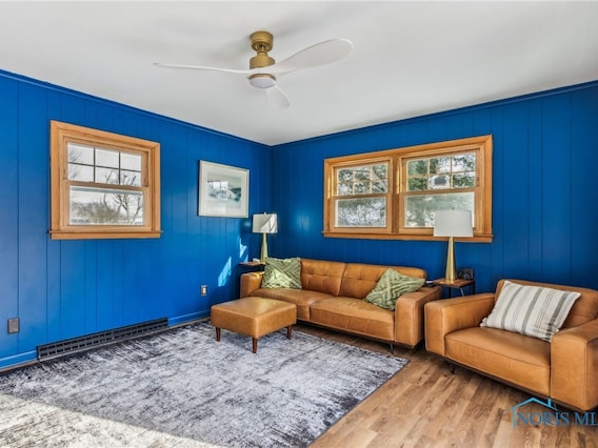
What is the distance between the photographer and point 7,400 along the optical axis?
2.27 metres

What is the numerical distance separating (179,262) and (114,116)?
5.90 feet

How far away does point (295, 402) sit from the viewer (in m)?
2.35

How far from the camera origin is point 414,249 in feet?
13.4

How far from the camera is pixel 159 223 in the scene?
3934 millimetres

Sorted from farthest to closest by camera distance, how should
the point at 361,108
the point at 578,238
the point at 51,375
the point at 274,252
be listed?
the point at 274,252
the point at 361,108
the point at 578,238
the point at 51,375

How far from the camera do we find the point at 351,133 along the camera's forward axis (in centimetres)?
464

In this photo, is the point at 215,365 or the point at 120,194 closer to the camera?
the point at 215,365

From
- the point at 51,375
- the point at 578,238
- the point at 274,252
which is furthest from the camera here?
the point at 274,252

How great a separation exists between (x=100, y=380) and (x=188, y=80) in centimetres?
257

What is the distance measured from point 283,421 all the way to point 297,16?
2.48 meters

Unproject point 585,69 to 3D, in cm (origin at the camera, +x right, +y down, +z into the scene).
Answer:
(231, -124, 285)

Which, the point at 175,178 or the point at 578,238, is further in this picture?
the point at 175,178

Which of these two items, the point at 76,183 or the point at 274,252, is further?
the point at 274,252

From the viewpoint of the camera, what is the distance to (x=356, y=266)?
4.24 metres

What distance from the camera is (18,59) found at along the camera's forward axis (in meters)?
2.59

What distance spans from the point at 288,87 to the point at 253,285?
2.42 meters

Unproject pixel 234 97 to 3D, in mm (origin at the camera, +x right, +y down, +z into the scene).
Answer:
(-650, -1268, 3415)

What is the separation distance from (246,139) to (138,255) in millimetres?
2315

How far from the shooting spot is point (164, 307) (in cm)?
403

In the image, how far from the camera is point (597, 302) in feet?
8.59

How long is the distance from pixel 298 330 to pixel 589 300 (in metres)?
2.61

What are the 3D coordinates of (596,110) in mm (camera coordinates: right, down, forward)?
(2578, -982, 3076)
